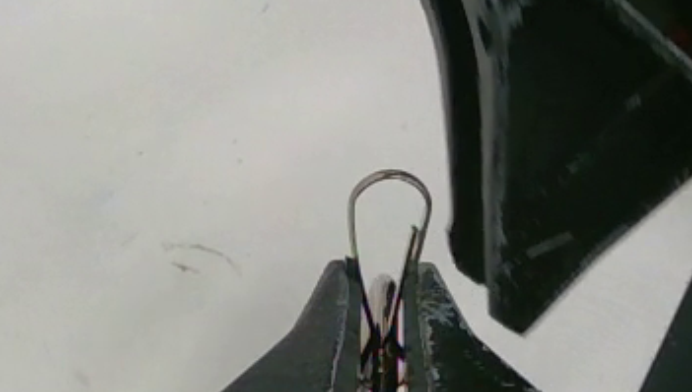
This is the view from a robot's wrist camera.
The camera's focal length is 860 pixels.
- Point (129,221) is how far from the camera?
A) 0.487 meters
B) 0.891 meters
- A
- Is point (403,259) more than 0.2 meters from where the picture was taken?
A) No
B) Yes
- B
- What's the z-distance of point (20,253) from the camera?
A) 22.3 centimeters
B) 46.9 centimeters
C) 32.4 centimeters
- B
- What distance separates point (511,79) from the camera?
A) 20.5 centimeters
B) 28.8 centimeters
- A
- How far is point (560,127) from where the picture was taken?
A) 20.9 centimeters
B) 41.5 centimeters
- A
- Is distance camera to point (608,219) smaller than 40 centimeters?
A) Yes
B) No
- A
